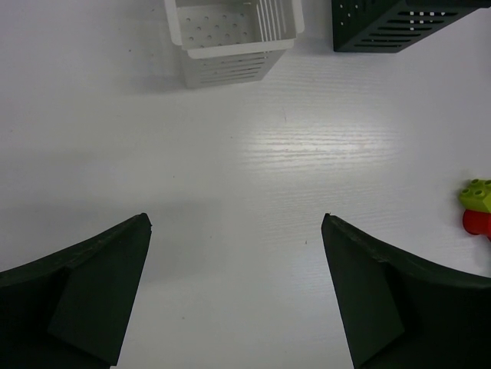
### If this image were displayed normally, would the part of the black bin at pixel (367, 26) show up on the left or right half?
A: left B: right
B

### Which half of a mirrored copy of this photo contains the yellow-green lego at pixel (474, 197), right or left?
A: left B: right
A

